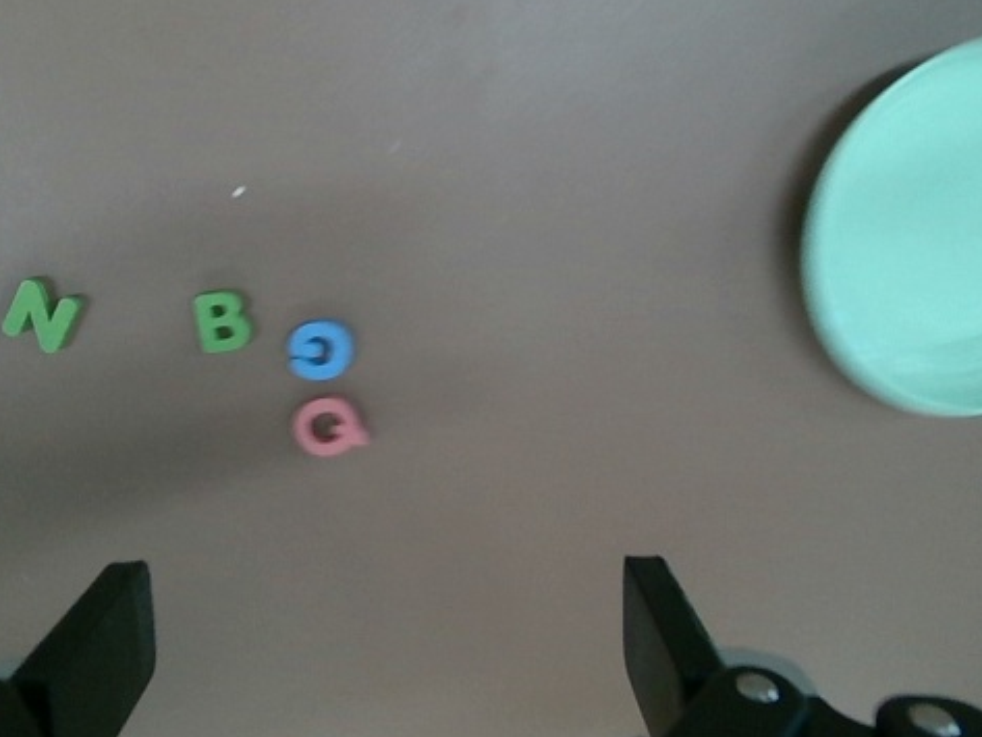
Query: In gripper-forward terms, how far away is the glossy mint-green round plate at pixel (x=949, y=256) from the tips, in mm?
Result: 275mm.
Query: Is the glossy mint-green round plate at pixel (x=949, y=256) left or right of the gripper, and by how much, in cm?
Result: Right 29.1cm.
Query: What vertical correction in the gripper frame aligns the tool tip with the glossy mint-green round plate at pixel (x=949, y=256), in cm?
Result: Up 4.2cm.
